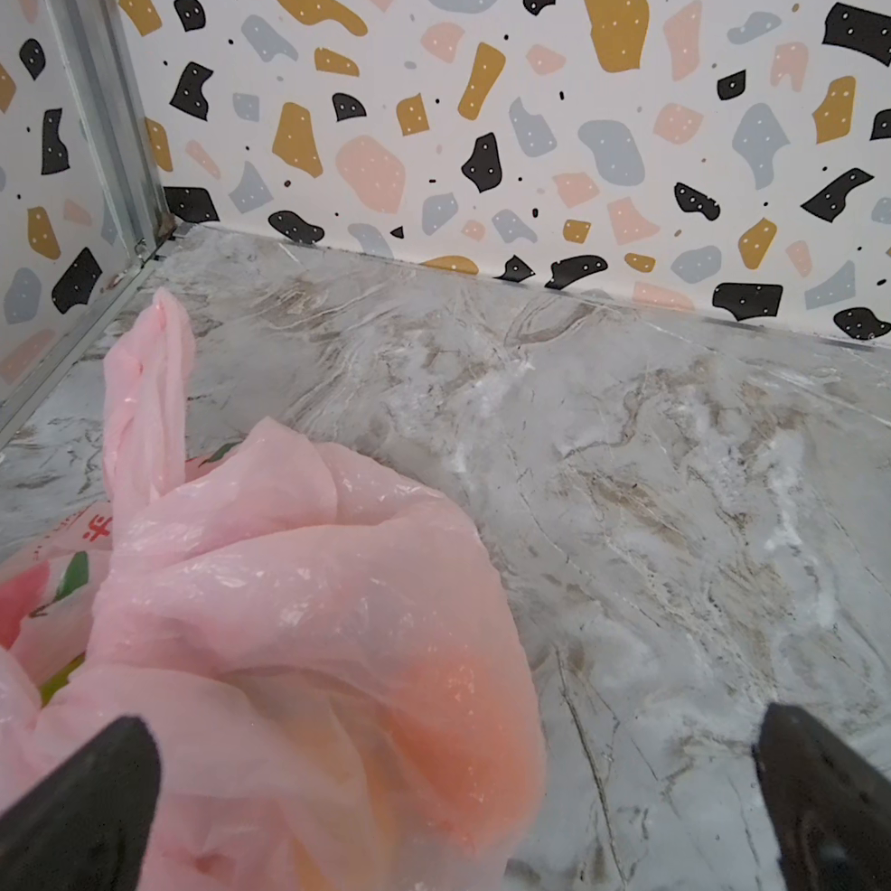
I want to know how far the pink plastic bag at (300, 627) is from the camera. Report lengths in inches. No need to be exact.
7 inches
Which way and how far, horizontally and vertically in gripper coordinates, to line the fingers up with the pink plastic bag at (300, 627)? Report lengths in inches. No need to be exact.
Left by 2 inches, then down by 2 inches
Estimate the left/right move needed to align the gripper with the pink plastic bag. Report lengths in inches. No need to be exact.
Left by 2 inches
